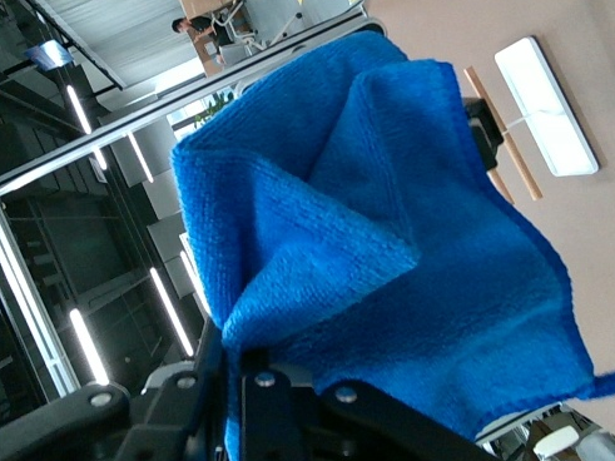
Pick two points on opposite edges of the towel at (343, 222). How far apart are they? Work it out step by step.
Actual size ≈ 12.2 cm
Edge pixels: (254, 85), (479, 430)
Size in pixels = √((479 − 254)² + (430 − 85)²) = 412 px
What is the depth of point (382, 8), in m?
1.206
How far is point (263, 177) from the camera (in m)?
0.132
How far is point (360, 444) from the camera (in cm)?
10.1
